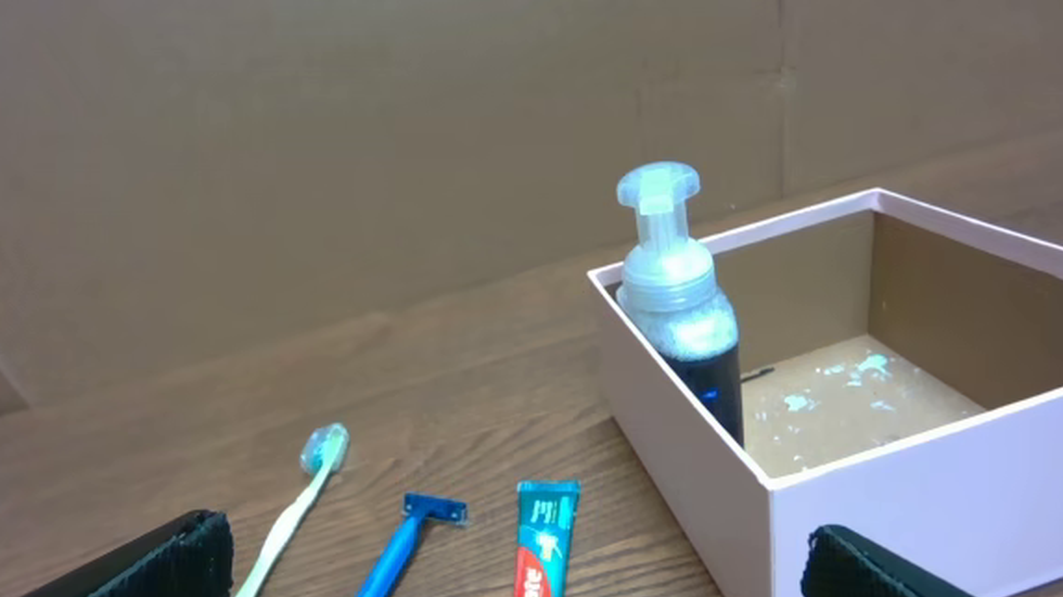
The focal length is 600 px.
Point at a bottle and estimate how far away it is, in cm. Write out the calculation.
Position in the image: (672, 301)
Opposite edges: (633, 321), (726, 297)
Size in the image = sqrt((726 - 633)^2 + (321 - 297)^2) = 96 px
Real size ≈ 4.4 cm
Depth = focal length * real size / size in the image = 600 * 4.4 / 96 = 27.5 cm
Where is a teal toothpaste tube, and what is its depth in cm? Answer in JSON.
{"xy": [548, 499], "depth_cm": 33.2}
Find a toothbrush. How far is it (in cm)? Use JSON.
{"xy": [325, 445], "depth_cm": 41.6}
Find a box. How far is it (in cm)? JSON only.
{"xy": [969, 486], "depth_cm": 20.2}
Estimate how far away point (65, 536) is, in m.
0.412
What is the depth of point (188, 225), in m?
0.543
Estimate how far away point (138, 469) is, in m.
0.465
